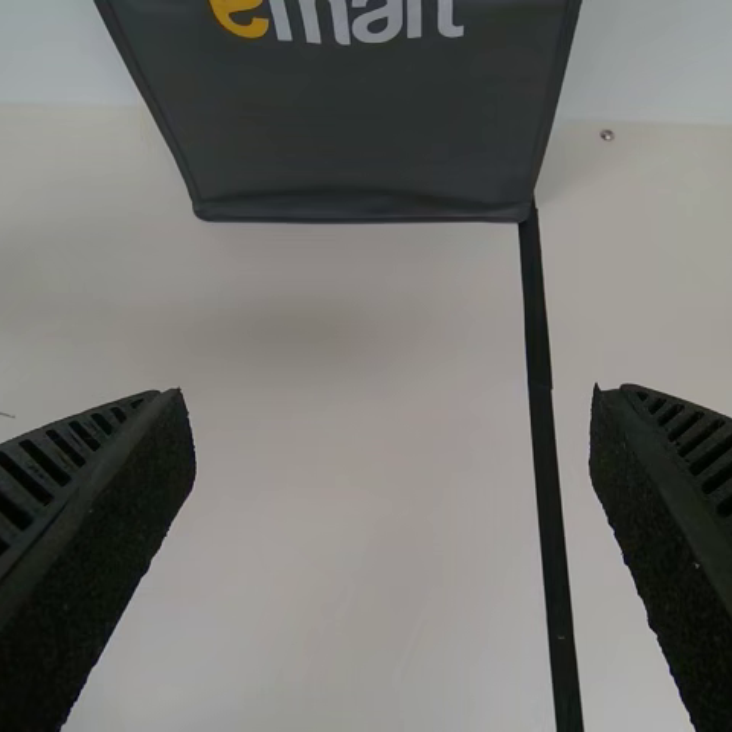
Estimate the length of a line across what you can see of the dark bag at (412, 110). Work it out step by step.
Actual size ≈ 28.9 cm
Endpoints: (151, 110), (554, 110)
Size in the image = 554 - 151 = 403 px
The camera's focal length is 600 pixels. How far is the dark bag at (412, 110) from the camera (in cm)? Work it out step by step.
Depth = focal length × actual size / size in the image = 600 × 28.9 / 403 = 43.0 cm
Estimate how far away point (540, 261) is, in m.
0.522
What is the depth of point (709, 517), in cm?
7.8
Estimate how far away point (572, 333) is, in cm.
49.3
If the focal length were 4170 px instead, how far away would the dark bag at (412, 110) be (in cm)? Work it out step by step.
Depth = focal length × actual size / size in the image = 4170 × 28.9 / 403 = 299.0 cm
